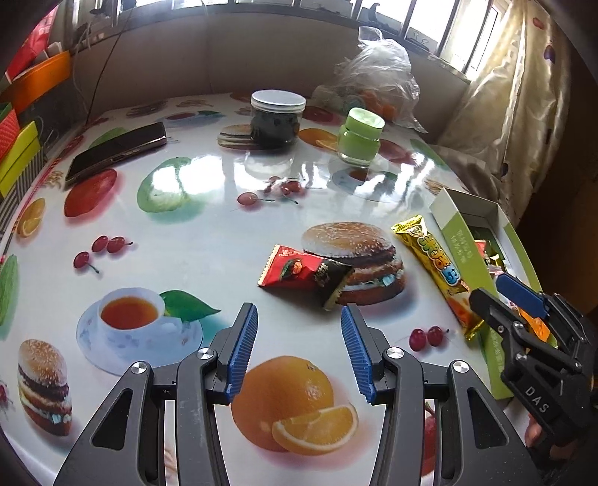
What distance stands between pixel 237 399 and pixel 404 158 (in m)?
0.384

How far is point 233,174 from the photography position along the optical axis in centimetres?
22.5

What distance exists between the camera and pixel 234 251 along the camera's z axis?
0.173 metres

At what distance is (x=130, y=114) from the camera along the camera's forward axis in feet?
0.985

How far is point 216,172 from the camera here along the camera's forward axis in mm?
223

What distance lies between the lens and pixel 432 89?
0.459 metres

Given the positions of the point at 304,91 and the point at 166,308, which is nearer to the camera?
the point at 166,308

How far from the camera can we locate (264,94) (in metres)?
0.243

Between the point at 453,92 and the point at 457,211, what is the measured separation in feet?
1.999

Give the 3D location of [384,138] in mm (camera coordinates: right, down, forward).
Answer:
(156, -204, 360)

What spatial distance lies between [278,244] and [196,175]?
120mm

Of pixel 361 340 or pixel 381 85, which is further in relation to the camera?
pixel 381 85

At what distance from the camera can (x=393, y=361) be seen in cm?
7.0

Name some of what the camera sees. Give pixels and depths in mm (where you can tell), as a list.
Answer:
- fruit-print table (194, 224): 181 mm
- clear plastic bag (377, 80)
- green jar (360, 136): 247 mm
- phone (115, 151): 213 mm
- white lid (278, 98): 239 mm

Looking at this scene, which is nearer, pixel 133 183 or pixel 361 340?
pixel 361 340

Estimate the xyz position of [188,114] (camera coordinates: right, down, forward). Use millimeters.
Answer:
(-183, -229, 304)

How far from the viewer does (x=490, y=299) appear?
0.372ft

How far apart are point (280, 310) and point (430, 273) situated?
0.472ft
